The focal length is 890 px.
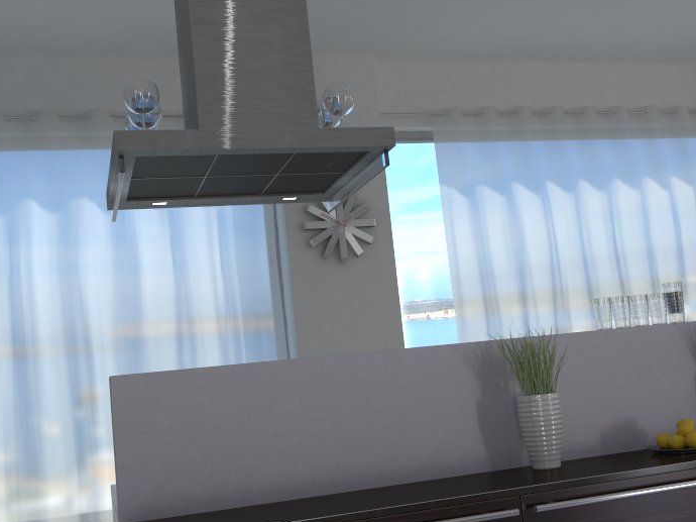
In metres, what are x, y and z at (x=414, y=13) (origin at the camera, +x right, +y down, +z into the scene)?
(0.42, -1.59, 5.75)

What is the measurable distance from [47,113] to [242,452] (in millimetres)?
3607

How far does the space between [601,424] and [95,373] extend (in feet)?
11.3

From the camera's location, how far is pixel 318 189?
386 cm

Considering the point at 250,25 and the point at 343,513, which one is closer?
the point at 343,513

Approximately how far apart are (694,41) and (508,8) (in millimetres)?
1875

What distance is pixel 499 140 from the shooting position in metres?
6.62

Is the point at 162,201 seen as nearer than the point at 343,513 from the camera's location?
No

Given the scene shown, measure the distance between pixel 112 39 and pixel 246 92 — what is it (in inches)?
116

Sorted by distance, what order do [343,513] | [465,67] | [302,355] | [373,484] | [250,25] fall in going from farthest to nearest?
[465,67]
[302,355]
[250,25]
[373,484]
[343,513]

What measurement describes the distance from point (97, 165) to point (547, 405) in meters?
3.76

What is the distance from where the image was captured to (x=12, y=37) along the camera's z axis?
5.51 meters

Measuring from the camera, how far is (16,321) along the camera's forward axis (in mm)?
5472

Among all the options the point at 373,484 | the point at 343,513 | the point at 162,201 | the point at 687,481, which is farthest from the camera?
the point at 162,201

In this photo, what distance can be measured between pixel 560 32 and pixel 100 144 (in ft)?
10.7

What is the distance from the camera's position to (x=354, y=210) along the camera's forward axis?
20.0ft

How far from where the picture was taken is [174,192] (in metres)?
3.64

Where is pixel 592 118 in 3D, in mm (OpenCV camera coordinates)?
(1878, -1092, 6855)

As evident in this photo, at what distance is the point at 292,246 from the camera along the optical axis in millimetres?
5980

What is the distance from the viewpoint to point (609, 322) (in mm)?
3315

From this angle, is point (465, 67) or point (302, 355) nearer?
point (302, 355)

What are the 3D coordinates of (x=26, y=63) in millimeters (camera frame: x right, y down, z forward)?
(-2081, -1280, 5829)

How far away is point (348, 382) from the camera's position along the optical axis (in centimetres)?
297
